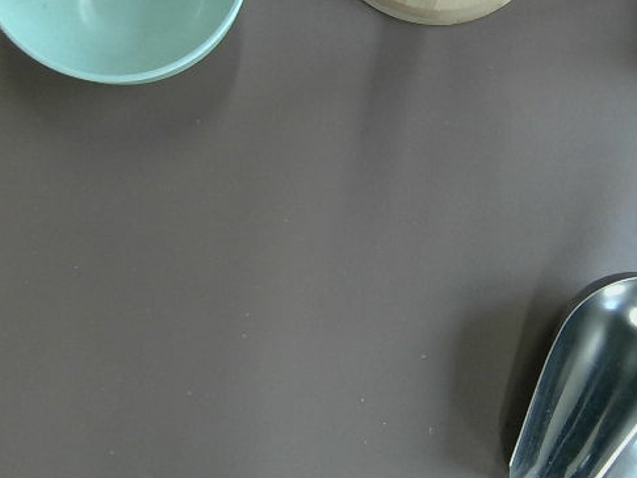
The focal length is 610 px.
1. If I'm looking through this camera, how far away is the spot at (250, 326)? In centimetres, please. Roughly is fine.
35 cm
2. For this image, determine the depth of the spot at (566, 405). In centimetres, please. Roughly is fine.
34 cm
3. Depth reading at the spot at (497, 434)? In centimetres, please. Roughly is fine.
36 cm
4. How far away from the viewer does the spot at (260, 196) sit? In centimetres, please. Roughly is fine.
35 cm
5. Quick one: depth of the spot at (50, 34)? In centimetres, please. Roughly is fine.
32 cm
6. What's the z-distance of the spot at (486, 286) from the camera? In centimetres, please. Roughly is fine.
36 cm
